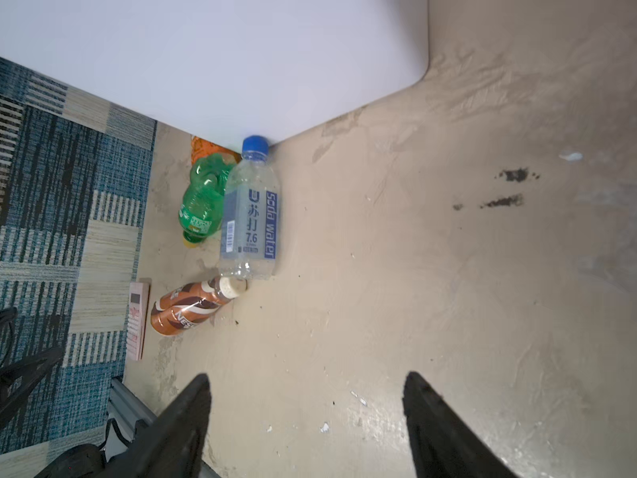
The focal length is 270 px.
### For the log: distance between the pink calculator located at (x=137, y=319) and the spot at (x=362, y=311)? (Unit: centimeters) Say it as you would aloud.
Fifty-four centimetres

### I need the actual distance from the spot at (x=502, y=162) to the spot at (x=610, y=155), not the on-screen one. (Unit: centimeters) Say it as you would aloud.
Five centimetres

### Depth estimate for the spot at (x=186, y=57), please. (Unit: centimeters) Say it as you would aloud.
Twenty-one centimetres

